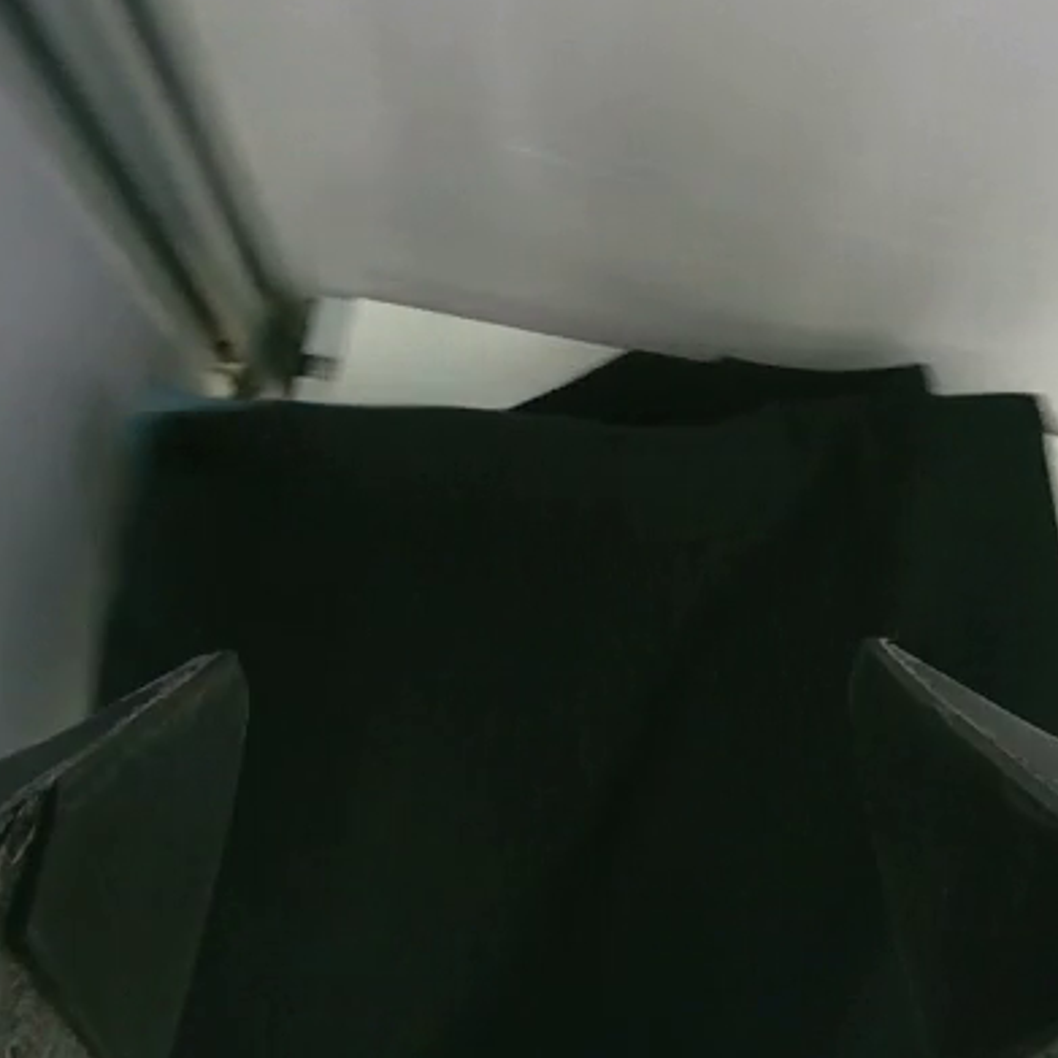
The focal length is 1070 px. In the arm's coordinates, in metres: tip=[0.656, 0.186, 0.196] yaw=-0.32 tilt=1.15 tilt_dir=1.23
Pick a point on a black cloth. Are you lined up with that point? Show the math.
Black cloth: pixel (550, 932)
Going straight down, the gripper lands at: (528, 755)
Gap right in the image ≈ 0.006 m
Gap up in the image ≈ -0.044 m
Image right, in the arm's axes = (cos(yaw), sin(yaw)) = (cos(-0.32), sin(-0.32)) = (0.949, -0.315)
Image up, in the arm's axes = (-sin(yaw), cos(yaw)) = (0.315, 0.949)
Move = gap right · image right + gap up · image up = 0.006 · (0.949, -0.315) + (-0.044) · (0.315, 0.949) = (-0.008, -0.044) m
Target = tip + move = (0.656, 0.186) + (-0.008, -0.044) = (0.648, 0.142) m
Distance to move = √((-0.008)² + (-0.044)²) = 0.045 m
Lined up (within 0.02 m)? 0.045 ≥ 0.02, so no
